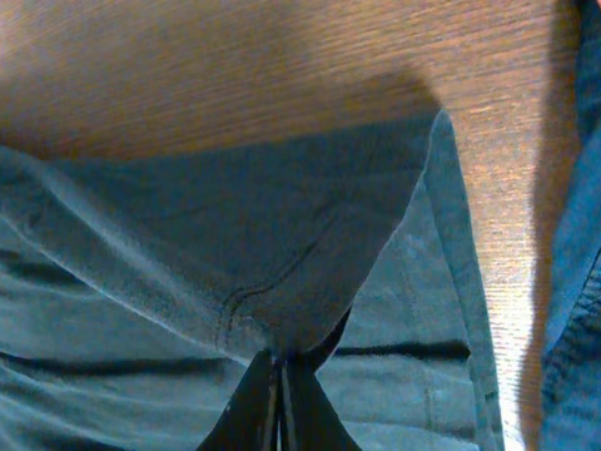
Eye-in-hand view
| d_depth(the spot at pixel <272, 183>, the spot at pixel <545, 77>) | 5 cm |
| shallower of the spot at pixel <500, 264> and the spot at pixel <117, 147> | the spot at pixel <500, 264> |
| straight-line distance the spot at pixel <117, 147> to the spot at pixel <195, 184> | 7 cm |
